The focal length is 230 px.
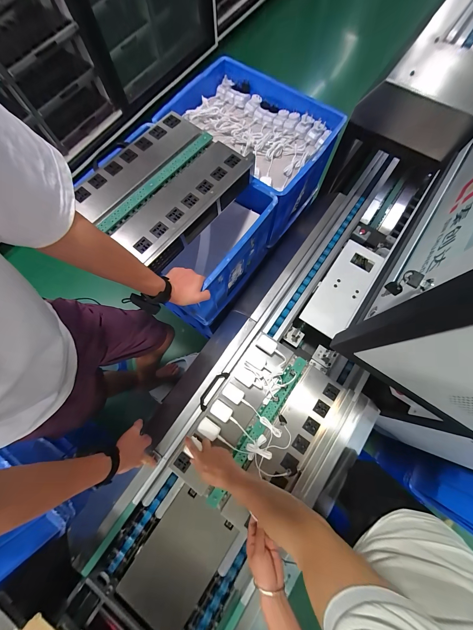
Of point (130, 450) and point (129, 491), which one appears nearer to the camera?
point (130, 450)

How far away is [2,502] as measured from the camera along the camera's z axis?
0.32 metres

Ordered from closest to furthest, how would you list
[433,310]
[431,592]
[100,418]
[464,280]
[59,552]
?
[464,280]
[433,310]
[431,592]
[59,552]
[100,418]

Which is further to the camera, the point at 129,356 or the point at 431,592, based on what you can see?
the point at 129,356

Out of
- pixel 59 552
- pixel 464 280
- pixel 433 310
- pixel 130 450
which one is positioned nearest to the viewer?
pixel 464 280

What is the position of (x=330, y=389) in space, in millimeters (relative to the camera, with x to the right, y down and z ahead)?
(286, 229, 712)

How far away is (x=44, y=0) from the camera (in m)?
1.30

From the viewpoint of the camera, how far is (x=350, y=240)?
3.035ft

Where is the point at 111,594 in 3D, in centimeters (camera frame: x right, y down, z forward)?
(-34.1, 76.3, 63.3)

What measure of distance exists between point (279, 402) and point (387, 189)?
1246 millimetres

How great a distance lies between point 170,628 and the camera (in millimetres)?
733

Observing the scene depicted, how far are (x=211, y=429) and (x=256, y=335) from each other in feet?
1.05

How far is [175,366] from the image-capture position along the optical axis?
51.46 inches

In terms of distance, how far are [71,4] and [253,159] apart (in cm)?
156.4

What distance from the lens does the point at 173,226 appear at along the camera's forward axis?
0.58 metres

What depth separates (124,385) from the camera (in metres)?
1.11

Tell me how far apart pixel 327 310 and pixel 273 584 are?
730mm

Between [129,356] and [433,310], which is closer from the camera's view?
[433,310]

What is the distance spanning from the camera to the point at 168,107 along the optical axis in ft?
2.62

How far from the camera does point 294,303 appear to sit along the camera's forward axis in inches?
33.33

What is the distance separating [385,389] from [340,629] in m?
0.58

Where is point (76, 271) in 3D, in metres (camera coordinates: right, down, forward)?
(-0.639, -0.172, 0.926)

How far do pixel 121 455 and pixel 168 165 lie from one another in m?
0.77
